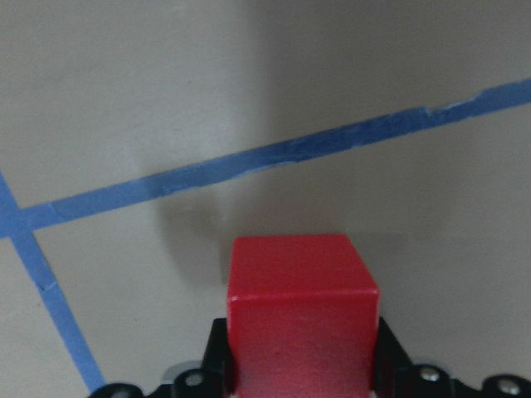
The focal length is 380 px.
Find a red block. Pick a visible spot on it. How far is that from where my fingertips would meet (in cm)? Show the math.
Where the fingertips would meet: pixel (297, 338), depth ≈ 16.0 cm
Red block: pixel (303, 298), depth ≈ 12.5 cm
Ahead = object depth − fingertip depth = 12.5 − 16.0 = -3.5 cm
Right of the fingertips ≈ -0.1 cm
Down from the fingertips ≈ -2.6 cm
Total distance = √(ahead² + right² + down²) = √((-3.5)² + (-0.1)² + (-2.6)²) = 4.4 cm
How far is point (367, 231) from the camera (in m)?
0.172
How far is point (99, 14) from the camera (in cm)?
13.9
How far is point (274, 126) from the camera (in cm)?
15.5
